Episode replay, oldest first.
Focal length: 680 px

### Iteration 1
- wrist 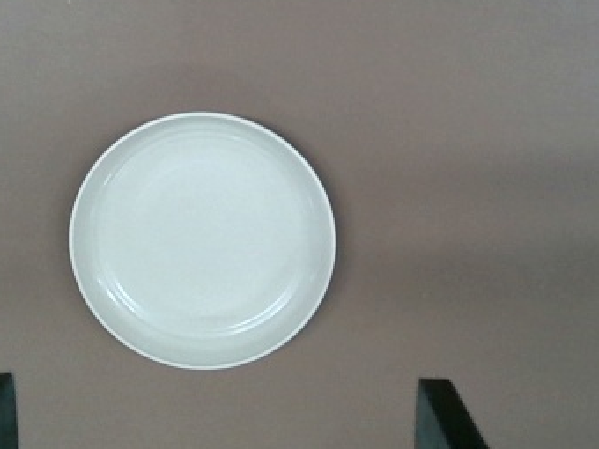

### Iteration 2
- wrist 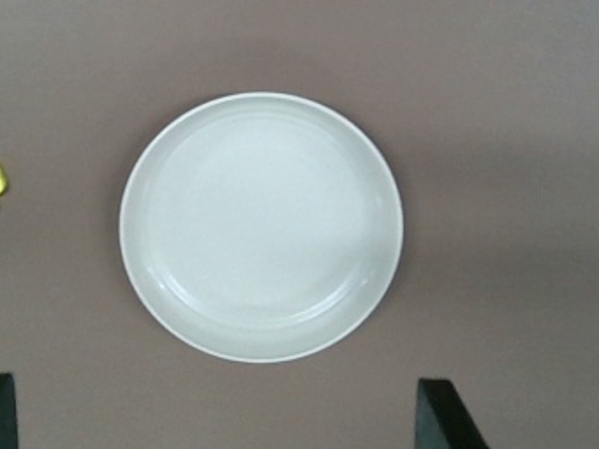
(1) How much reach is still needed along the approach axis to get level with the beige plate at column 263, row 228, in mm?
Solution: About 334 mm.
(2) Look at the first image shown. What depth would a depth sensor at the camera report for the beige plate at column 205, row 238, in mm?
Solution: About 530 mm.
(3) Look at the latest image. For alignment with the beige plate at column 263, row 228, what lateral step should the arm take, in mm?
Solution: Right by 11 mm.
